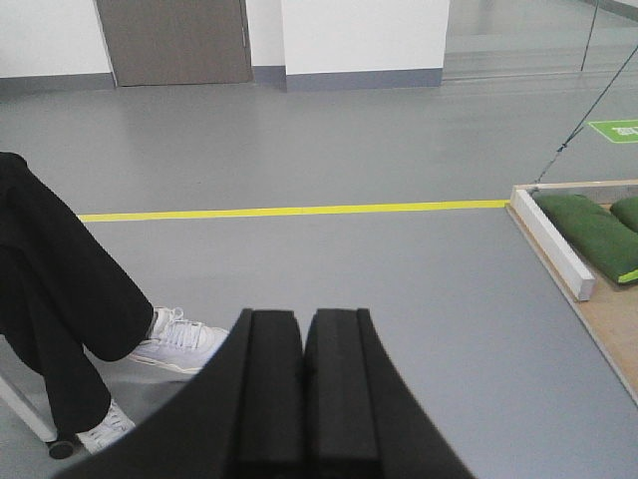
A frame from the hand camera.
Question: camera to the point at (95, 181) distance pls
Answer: Close to 2.167 m.

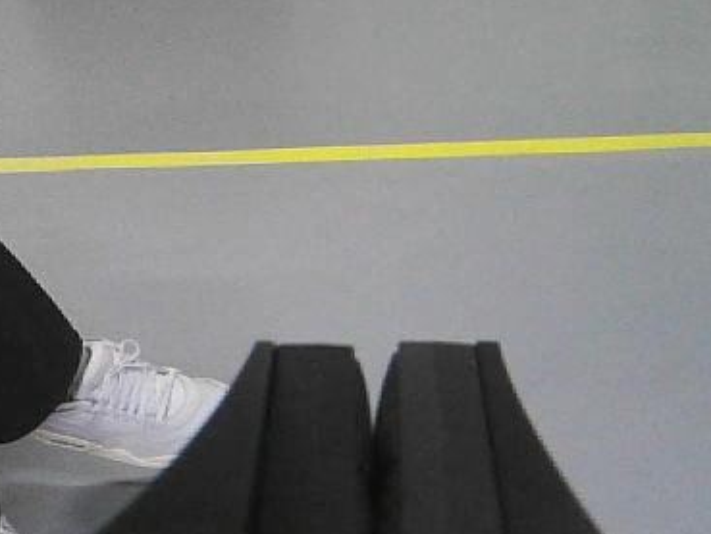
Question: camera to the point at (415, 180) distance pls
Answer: Close to 1.754 m.

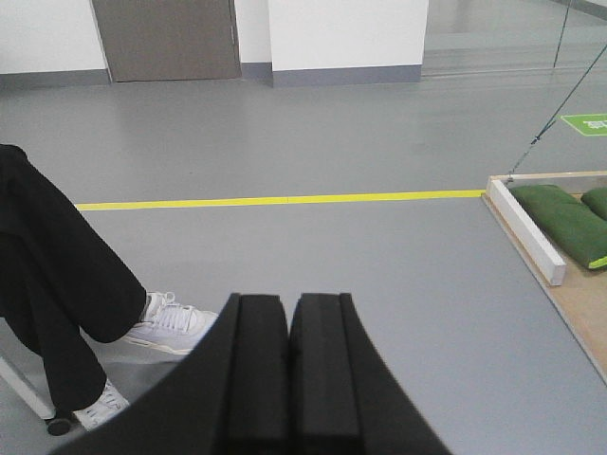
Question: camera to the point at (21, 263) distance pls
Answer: Close to 0.811 m.

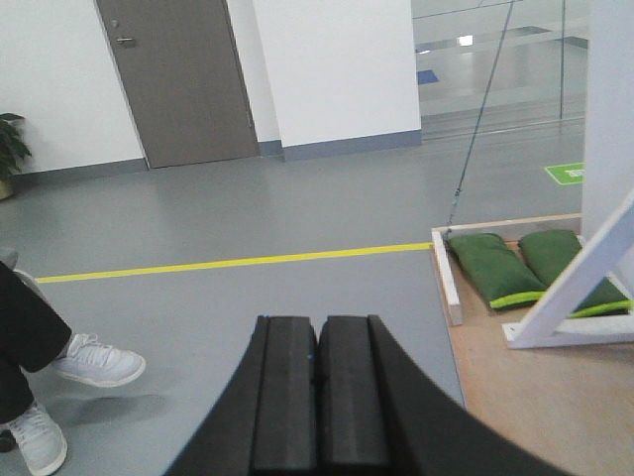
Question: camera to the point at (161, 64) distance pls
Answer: Close to 3.516 m.

